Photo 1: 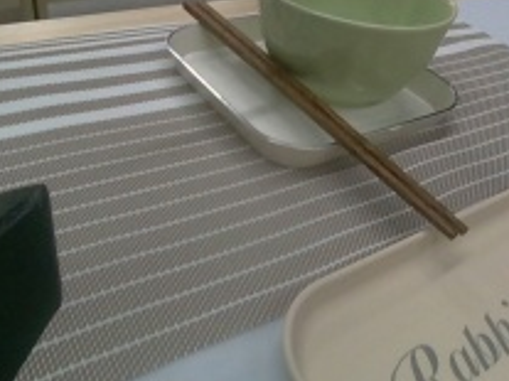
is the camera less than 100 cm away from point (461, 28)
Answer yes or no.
Yes

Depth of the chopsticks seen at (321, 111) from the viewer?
28 cm

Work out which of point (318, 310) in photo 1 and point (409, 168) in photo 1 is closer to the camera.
Point (318, 310) in photo 1

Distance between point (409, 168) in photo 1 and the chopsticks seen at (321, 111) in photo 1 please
6 cm

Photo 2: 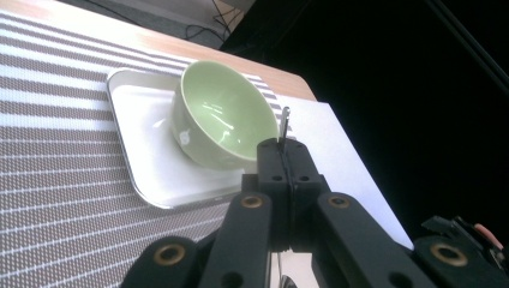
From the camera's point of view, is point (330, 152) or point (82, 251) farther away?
Point (330, 152)

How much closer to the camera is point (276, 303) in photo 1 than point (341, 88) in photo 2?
118 cm

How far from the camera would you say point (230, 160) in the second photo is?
23 cm

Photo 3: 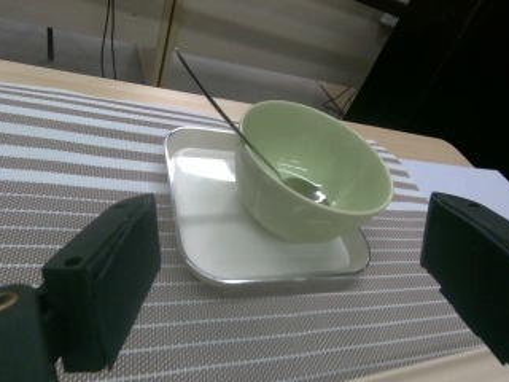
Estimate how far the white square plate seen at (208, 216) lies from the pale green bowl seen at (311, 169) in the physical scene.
10 cm

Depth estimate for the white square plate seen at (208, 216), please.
26 cm

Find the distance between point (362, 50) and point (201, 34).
79 cm

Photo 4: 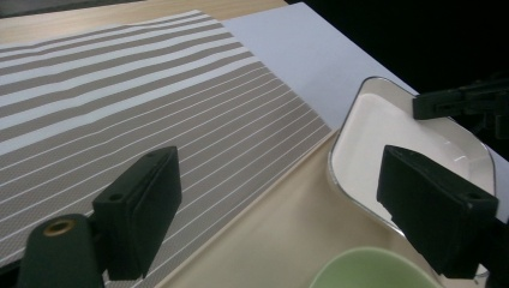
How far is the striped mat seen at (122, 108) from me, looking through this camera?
25 cm

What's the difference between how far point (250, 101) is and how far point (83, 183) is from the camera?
11 cm

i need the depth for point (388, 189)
9 cm

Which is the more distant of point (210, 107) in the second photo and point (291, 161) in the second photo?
Point (210, 107) in the second photo

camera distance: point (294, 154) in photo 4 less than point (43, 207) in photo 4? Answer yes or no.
No

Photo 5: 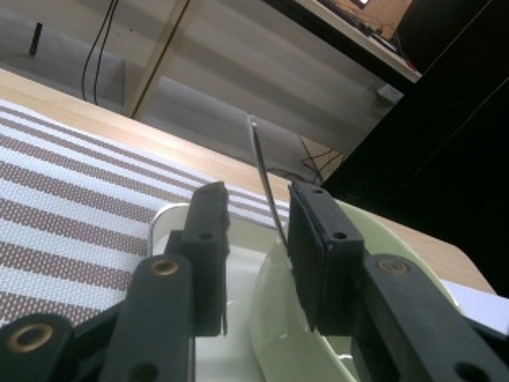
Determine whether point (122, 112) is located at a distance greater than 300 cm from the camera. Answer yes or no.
No

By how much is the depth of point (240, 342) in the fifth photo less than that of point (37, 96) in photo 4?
5 cm

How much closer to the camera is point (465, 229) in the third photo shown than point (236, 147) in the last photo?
160 cm

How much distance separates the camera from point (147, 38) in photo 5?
114 cm

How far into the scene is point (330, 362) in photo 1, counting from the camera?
19 cm

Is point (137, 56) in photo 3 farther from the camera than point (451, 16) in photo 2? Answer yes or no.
Yes

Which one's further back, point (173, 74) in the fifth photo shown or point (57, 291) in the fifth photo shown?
Point (173, 74) in the fifth photo shown

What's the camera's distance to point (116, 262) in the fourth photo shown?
7 cm

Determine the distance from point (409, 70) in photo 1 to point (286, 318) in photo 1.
18 cm

